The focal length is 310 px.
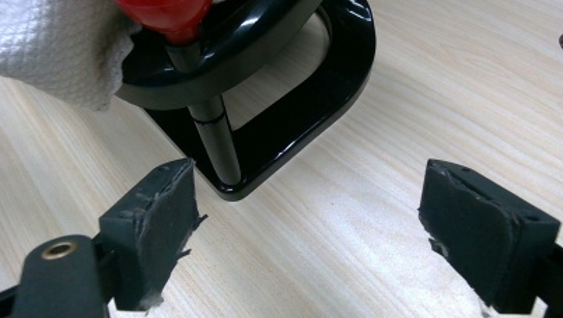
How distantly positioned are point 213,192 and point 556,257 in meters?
0.17

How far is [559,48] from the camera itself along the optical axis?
27.1 centimetres

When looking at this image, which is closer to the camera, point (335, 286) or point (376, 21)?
point (335, 286)

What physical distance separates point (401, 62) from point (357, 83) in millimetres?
66

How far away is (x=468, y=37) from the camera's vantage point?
0.28m

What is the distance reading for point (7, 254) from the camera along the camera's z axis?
0.19 metres

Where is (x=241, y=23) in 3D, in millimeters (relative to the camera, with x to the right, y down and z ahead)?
(-12, -43, 95)

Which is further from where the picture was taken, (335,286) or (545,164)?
(545,164)

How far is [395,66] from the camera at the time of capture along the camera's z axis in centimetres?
26.3

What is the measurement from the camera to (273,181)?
8.17 inches

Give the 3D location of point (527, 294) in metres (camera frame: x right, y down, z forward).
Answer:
(0.053, 0.029, 0.065)

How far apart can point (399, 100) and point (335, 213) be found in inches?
4.44

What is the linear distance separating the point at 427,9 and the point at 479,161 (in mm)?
181

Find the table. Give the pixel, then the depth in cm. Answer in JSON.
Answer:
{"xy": [377, 129], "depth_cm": 22.8}

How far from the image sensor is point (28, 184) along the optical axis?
0.695 ft

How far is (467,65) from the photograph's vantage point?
26.2cm

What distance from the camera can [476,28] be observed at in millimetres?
288

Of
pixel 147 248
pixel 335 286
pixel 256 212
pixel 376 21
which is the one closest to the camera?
pixel 147 248
